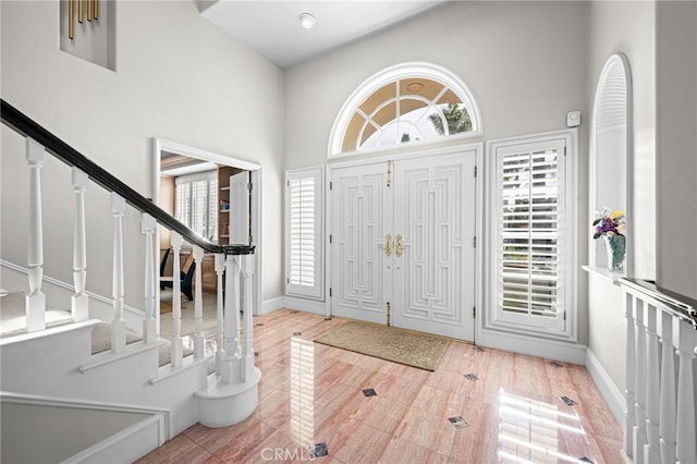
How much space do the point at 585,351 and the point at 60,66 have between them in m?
4.93

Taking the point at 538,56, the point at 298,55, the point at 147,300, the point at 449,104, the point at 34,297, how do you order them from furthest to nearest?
1. the point at 298,55
2. the point at 449,104
3. the point at 538,56
4. the point at 147,300
5. the point at 34,297

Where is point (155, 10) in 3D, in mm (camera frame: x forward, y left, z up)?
(2910, 1900, 2178)

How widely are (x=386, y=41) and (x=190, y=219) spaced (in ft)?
18.1

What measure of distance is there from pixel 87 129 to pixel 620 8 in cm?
400

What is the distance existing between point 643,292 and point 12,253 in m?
3.69

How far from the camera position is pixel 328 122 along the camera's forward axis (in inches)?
158

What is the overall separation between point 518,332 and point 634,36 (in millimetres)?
2387

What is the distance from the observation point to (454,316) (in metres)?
3.18

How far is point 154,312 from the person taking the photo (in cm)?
163

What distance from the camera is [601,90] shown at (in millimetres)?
2238

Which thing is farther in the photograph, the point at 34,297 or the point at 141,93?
the point at 141,93

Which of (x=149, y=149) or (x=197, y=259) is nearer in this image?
(x=197, y=259)

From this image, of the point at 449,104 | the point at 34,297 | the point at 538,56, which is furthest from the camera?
the point at 449,104

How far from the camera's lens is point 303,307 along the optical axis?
4.24 meters

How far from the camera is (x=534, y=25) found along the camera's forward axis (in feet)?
9.20

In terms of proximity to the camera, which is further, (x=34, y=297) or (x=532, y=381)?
(x=532, y=381)

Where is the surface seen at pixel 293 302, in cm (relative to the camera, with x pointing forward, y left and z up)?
(433, 80, -103)

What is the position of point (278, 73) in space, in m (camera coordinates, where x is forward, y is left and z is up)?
(4.40, 1.04, 2.36)

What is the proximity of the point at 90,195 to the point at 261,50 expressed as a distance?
281cm

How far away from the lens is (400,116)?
3.63 meters

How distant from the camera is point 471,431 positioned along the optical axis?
5.78 feet

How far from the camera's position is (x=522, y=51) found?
2.85 m
